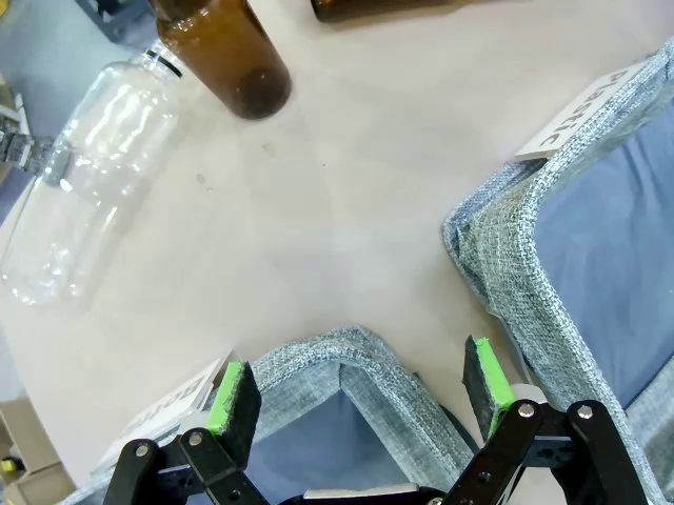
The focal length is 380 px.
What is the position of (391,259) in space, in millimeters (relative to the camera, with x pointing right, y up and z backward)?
(35, 0, -247)

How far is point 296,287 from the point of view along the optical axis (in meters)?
0.256

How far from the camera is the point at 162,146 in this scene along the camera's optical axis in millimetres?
286

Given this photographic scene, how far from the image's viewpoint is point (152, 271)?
10.88 inches

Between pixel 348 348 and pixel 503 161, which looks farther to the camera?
pixel 503 161

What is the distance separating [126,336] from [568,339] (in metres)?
0.302

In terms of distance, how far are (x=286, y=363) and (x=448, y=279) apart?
11.9 centimetres

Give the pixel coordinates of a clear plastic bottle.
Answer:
(85, 190)

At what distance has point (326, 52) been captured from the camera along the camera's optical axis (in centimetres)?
26.9

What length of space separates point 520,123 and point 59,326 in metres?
0.429

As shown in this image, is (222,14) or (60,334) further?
(60,334)

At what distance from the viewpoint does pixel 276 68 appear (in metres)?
0.236

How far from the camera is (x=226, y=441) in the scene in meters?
0.096

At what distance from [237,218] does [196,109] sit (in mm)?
105

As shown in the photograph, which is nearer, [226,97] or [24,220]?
[226,97]

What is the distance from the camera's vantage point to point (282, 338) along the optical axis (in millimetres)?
254

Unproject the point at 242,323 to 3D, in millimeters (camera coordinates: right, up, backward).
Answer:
(-67, -46, -260)

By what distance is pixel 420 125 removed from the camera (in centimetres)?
25.2
